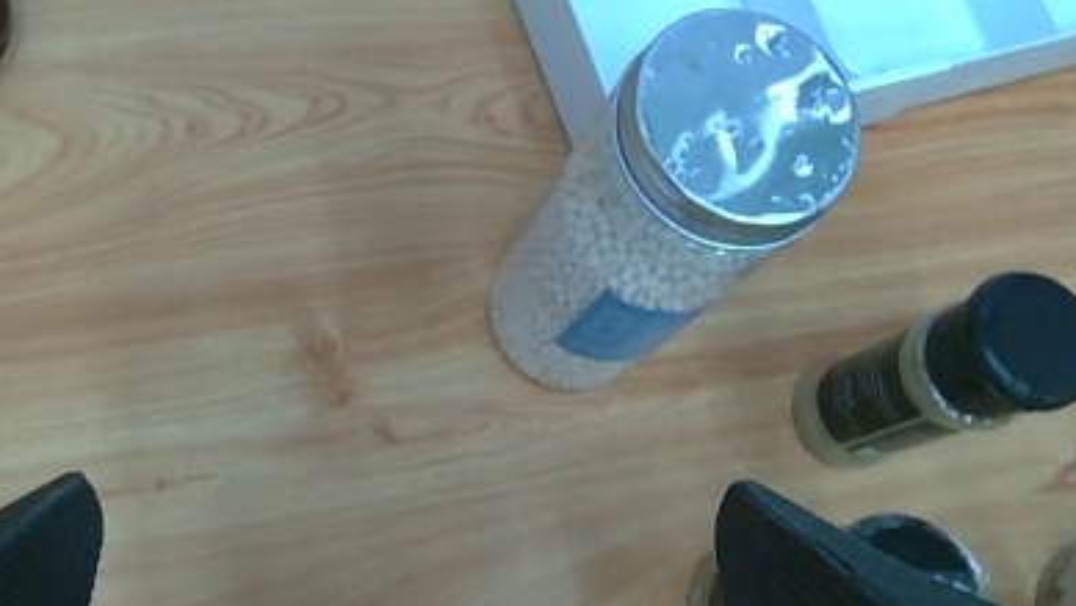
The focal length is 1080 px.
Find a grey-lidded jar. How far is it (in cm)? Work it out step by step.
Pixel: (723, 145)
Opposite edges: (589, 127), (740, 278)
Span in pixels = √((740 − 589)² + (278 − 127)²) = 214 px
Physical span ≈ 5.3 cm
Depth = focal length × physical span ÷ span in pixels = 1080 × 5.3 ÷ 214 = 26.7 cm
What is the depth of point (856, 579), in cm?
10.5
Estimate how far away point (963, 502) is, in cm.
39.7
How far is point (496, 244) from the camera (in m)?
0.395
